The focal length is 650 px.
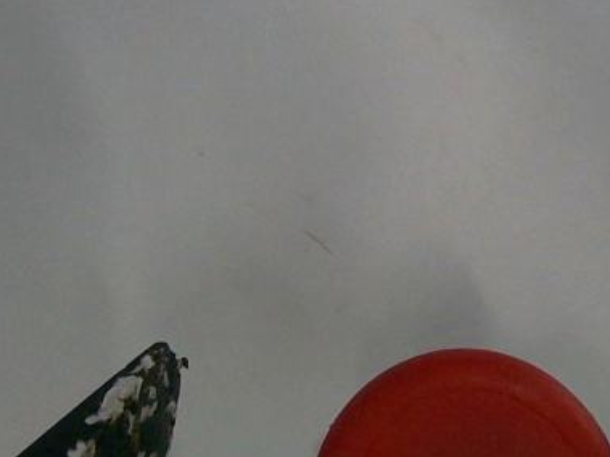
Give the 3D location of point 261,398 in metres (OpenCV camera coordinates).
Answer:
(-0.009, 0.037, 0.144)

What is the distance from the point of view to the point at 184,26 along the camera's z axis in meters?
0.174

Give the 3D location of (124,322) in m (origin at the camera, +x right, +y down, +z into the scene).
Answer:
(-0.039, 0.021, 0.152)

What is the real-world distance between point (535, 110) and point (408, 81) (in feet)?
0.108

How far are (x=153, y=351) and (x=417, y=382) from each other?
4.1 centimetres

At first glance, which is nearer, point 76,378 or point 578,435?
point 578,435

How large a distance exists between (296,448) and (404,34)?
0.342 ft

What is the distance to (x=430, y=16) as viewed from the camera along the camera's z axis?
167 millimetres

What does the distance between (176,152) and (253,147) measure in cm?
1.9

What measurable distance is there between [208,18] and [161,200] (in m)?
0.051

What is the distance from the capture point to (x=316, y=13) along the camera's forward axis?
171mm

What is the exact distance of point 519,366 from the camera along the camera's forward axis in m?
0.077

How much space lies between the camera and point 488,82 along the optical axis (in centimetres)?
16.1

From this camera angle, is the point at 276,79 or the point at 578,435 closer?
the point at 578,435

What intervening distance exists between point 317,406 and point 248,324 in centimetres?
2.4

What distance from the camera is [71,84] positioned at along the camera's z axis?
17.2cm

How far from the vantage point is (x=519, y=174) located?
6.01 inches

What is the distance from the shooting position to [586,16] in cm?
16.3

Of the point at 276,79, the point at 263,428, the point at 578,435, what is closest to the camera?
the point at 578,435

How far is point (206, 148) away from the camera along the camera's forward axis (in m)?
0.163

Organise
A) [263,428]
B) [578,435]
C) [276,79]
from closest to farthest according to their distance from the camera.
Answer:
[578,435]
[263,428]
[276,79]

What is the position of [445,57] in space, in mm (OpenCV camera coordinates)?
(36, -44, 164)

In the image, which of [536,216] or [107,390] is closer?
[107,390]
